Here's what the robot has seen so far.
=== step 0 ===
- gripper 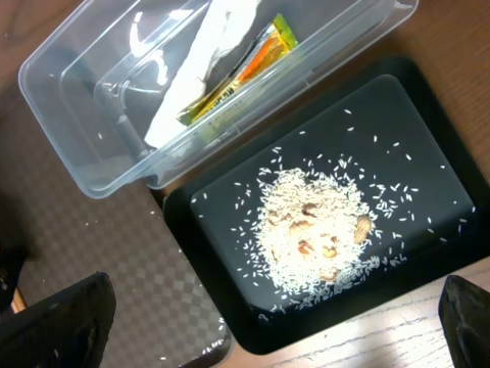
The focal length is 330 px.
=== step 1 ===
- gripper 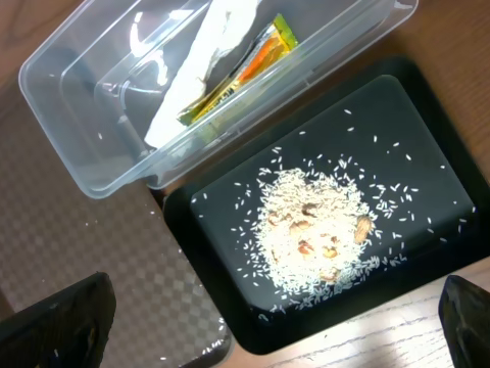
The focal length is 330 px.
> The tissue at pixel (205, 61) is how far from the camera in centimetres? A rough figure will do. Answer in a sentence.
Seen from the camera, the tissue at pixel (205, 61) lies at a depth of 32 cm.
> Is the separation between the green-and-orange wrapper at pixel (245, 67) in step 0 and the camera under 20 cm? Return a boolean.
False
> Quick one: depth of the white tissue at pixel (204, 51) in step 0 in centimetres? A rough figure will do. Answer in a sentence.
From the look of it, the white tissue at pixel (204, 51) in step 0 is 32 cm from the camera.
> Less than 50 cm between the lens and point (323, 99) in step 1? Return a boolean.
True
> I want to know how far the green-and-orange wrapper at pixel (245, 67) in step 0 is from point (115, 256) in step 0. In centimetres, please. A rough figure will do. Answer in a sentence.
The Euclidean distance from the green-and-orange wrapper at pixel (245, 67) in step 0 to point (115, 256) in step 0 measures 27 cm.
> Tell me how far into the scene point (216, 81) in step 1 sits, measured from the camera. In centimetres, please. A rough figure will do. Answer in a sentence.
In camera coordinates, point (216, 81) in step 1 has a depth of 33 cm.
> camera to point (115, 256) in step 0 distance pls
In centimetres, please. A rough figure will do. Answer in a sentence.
From where the picture was taken, point (115, 256) in step 0 is about 41 cm away.
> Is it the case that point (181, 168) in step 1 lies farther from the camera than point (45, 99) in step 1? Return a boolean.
True
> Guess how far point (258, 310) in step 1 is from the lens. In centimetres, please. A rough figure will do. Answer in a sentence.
Point (258, 310) in step 1 appears at a camera distance of 36 cm.
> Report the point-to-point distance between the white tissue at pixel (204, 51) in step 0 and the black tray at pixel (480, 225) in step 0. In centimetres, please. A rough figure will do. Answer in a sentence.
The white tissue at pixel (204, 51) in step 0 and the black tray at pixel (480, 225) in step 0 are 30 cm apart.
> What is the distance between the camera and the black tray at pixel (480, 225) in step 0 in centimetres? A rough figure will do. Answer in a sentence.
The black tray at pixel (480, 225) in step 0 appears at a camera distance of 28 cm.
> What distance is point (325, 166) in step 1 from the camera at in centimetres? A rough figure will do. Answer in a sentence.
Measured from the camera, point (325, 166) in step 1 is 32 cm away.
